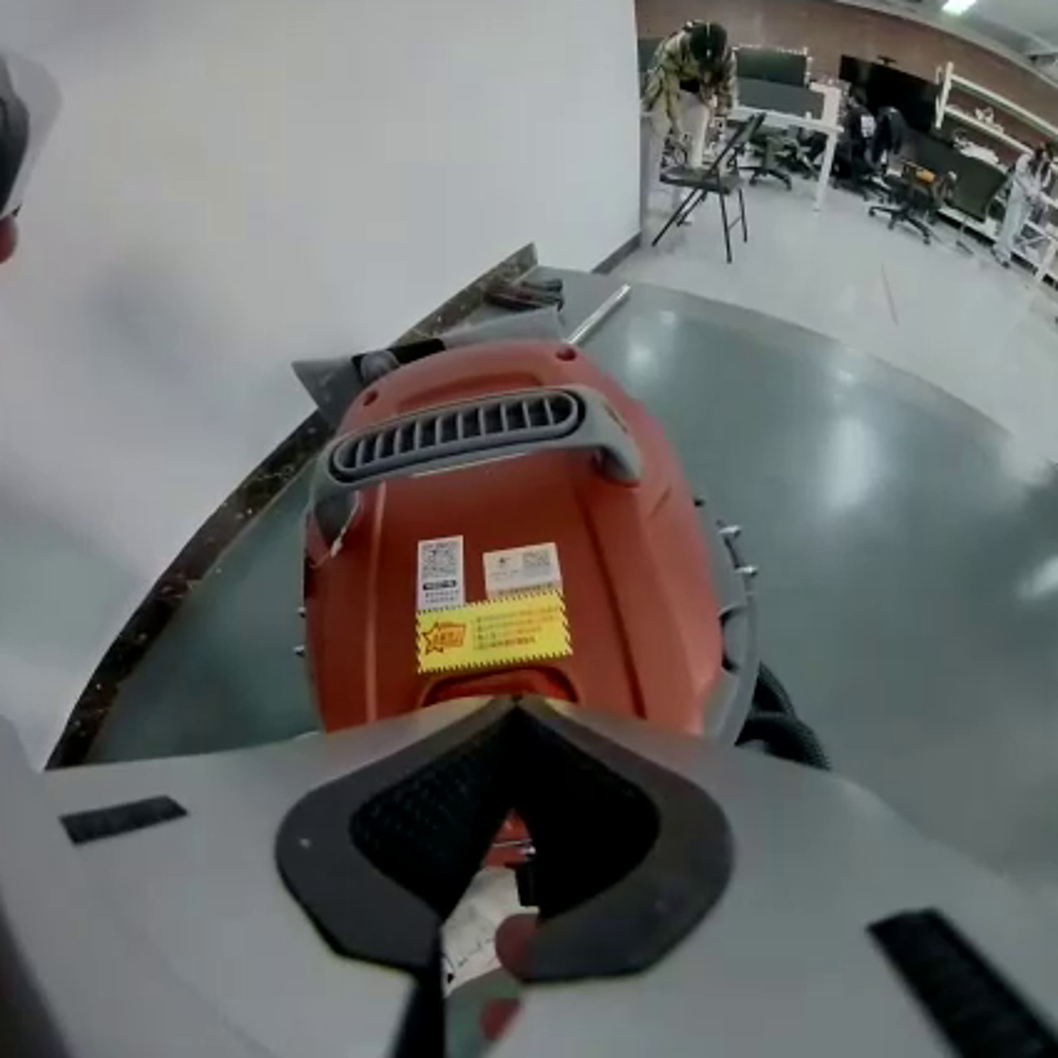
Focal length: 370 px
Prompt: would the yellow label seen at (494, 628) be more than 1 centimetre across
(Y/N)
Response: Y.

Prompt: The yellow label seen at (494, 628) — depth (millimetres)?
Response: ~143 millimetres.

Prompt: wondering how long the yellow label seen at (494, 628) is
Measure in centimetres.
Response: ~6 centimetres.

